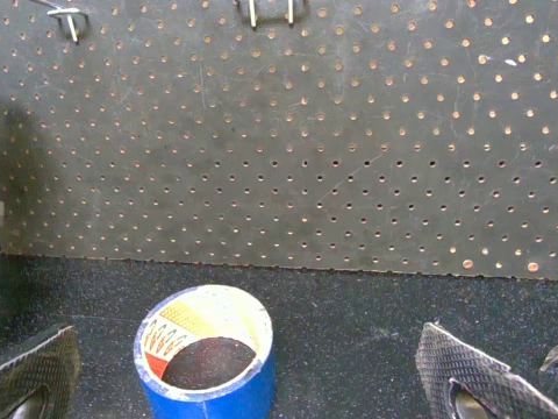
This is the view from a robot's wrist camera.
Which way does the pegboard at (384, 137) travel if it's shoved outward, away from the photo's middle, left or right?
right
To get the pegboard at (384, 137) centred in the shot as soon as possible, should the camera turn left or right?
right
